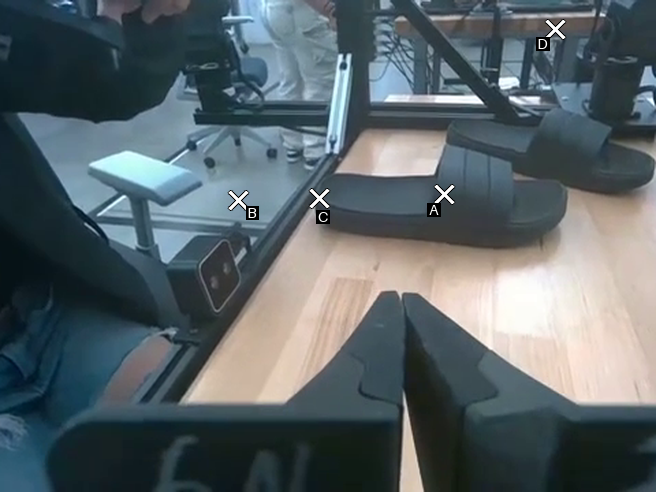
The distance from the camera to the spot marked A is 37.7 centimetres.
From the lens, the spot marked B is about 238.5 centimetres away.
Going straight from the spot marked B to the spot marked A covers 209.6 centimetres.
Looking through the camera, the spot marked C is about 43.4 centimetres away.
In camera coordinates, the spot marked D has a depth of 158.3 centimetres.
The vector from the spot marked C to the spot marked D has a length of 163.1 centimetres.
